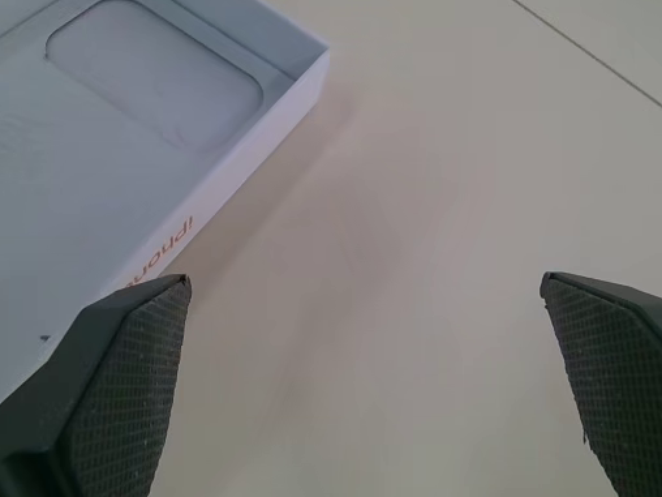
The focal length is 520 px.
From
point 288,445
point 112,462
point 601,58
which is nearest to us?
point 112,462

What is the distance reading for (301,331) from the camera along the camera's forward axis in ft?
0.554

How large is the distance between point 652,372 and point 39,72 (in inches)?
8.51

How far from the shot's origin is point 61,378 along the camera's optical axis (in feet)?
0.204

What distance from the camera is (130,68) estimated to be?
0.205 meters

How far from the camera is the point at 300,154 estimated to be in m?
0.204

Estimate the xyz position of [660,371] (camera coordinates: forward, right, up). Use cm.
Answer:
(6.9, 4.4, -1.6)

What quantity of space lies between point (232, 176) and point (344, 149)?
0.054 m

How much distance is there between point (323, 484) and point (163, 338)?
3.40 inches

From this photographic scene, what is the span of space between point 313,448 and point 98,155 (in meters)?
0.125

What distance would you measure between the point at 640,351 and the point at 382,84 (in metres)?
0.181

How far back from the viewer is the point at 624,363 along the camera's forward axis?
3.00 inches

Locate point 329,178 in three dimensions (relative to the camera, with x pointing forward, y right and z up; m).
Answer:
(0.202, -0.001, 0.027)

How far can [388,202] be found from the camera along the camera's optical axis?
201mm

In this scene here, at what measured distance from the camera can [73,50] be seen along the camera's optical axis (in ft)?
0.664

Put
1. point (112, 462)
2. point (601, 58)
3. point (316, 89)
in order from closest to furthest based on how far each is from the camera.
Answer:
point (112, 462), point (316, 89), point (601, 58)

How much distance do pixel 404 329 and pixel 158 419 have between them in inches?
4.33

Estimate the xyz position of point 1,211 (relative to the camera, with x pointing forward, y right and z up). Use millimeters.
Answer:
(167, -109, 12)

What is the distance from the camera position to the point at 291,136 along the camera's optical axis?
20.6 cm

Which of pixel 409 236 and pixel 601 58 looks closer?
pixel 409 236

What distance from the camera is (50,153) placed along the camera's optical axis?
18.0 cm

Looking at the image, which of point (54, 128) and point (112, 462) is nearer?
point (112, 462)

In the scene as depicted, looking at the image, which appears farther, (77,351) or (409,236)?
(409,236)
